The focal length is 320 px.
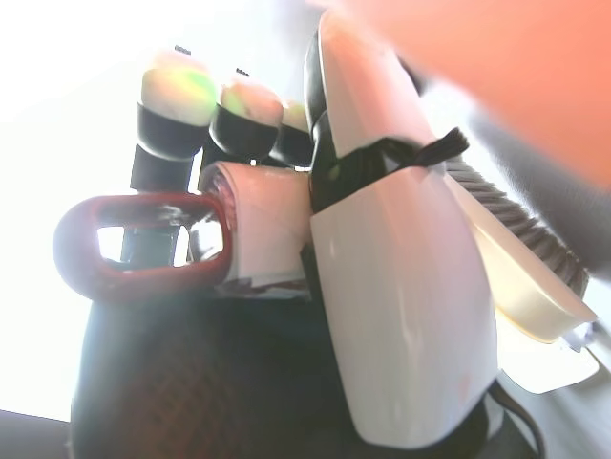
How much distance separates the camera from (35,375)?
54.7cm

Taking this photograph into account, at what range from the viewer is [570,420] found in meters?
0.359

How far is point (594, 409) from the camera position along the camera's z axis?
0.300 m
